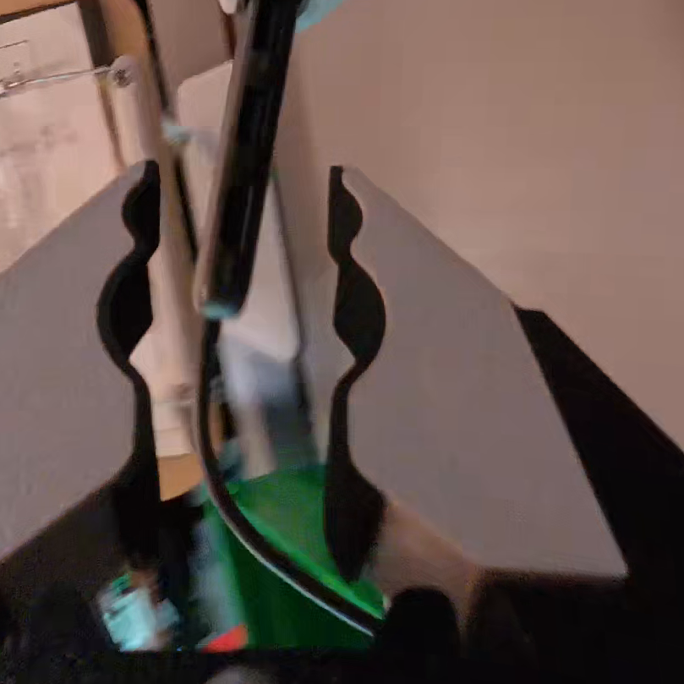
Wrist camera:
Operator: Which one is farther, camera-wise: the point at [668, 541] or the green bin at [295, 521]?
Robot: The green bin at [295, 521], by depth.
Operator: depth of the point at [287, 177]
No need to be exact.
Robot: About 0.45 meters from the camera.
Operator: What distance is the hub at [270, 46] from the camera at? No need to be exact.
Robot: 0.15 meters from the camera.
